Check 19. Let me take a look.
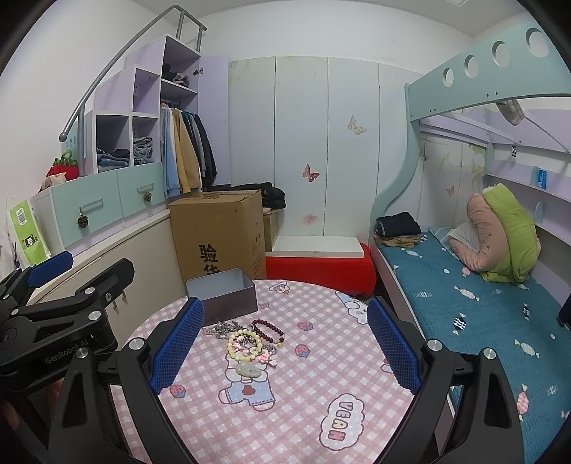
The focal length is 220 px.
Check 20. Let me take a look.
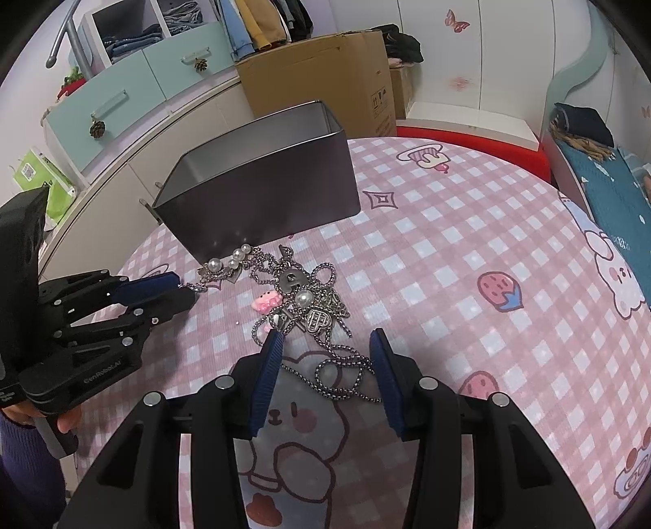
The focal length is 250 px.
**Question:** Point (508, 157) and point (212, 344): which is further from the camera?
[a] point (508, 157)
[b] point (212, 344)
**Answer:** [a] point (508, 157)

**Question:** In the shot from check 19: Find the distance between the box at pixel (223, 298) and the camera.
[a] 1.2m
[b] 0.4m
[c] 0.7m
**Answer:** [b] 0.4m

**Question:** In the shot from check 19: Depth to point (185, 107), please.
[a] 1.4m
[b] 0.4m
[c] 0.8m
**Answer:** [a] 1.4m

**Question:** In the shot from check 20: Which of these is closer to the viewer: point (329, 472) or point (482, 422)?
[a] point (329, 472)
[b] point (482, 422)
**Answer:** [b] point (482, 422)

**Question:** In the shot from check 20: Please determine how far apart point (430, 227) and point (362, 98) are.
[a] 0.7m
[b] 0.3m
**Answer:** [a] 0.7m

